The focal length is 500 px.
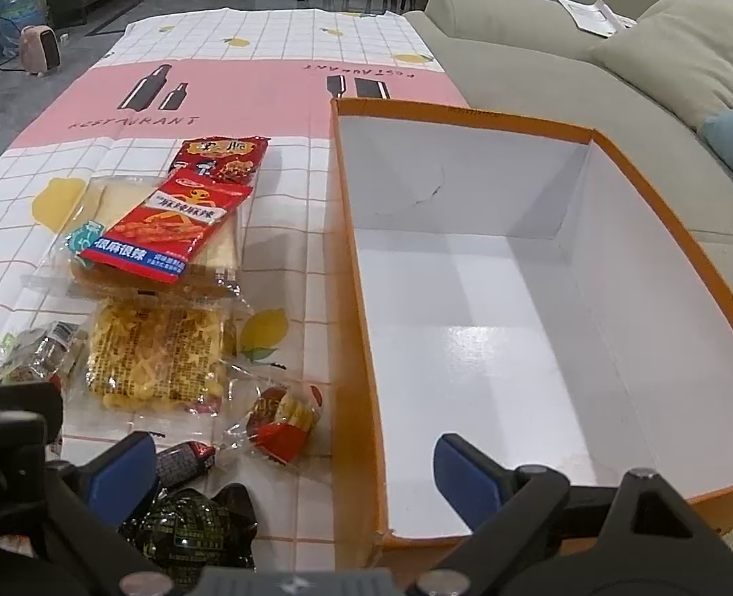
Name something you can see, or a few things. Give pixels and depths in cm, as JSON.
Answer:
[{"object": "empty box", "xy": [541, 337], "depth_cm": 34.6}]

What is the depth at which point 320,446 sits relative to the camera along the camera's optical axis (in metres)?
0.264

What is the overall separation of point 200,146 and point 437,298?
0.264 meters

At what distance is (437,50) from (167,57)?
0.477 meters

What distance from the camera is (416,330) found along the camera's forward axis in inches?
13.22

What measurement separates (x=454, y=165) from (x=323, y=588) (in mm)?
352

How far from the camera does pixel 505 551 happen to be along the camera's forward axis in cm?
6.5

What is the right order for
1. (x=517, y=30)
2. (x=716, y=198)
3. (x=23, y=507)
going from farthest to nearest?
(x=517, y=30) → (x=716, y=198) → (x=23, y=507)

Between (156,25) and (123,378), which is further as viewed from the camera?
(156,25)

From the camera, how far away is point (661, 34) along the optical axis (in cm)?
83.2

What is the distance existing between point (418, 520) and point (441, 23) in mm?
1130

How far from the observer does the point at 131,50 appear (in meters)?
0.747

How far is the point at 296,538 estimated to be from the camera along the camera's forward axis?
0.742 feet

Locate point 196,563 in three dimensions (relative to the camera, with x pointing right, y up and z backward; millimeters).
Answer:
(-70, -115, -189)

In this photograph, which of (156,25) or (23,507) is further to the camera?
(156,25)

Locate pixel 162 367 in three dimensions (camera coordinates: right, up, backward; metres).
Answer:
(-0.111, -0.038, -0.259)

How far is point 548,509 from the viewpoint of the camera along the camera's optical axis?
77mm

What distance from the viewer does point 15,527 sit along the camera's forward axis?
0.060m
